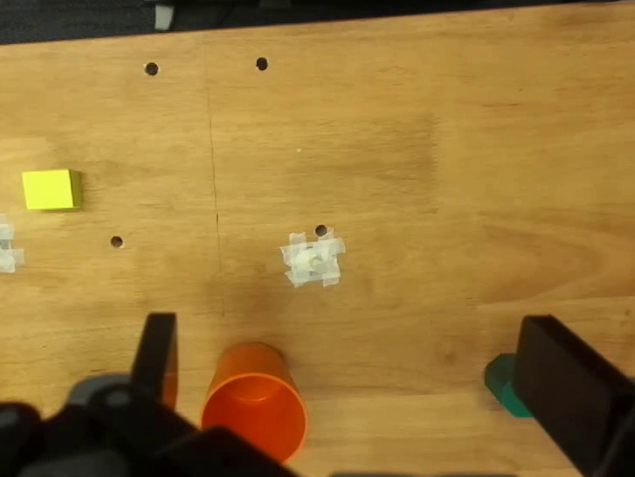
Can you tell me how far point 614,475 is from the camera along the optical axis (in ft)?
0.308

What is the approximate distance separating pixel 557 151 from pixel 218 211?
0.841 ft

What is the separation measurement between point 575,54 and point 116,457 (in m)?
0.472

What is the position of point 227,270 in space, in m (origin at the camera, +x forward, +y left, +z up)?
(0.496, 0.072, -0.026)

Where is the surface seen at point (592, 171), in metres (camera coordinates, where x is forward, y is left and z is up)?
(0.511, -0.202, 0.049)

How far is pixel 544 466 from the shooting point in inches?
22.30

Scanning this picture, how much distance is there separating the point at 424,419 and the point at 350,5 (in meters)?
0.822

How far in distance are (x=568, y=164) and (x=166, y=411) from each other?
45.9 centimetres

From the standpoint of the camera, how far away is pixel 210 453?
0.295 feet

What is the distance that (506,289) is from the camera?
52.5 cm

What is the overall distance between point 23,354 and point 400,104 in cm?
35.8

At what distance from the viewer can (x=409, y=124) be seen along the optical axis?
0.487m

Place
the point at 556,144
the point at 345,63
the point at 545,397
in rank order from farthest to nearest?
the point at 556,144
the point at 345,63
the point at 545,397

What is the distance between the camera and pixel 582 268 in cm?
52.8

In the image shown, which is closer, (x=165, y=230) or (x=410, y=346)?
(x=165, y=230)

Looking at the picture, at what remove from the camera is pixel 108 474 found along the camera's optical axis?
108 mm

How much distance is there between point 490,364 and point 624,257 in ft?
0.425

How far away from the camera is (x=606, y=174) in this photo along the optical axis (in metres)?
0.513

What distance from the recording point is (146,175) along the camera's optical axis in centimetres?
47.2

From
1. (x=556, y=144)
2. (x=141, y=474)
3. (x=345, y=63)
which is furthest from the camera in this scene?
(x=556, y=144)

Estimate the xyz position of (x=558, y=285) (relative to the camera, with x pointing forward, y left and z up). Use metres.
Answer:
(0.529, -0.186, -0.038)

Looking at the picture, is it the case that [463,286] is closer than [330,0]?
Yes

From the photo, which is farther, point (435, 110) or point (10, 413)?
point (435, 110)
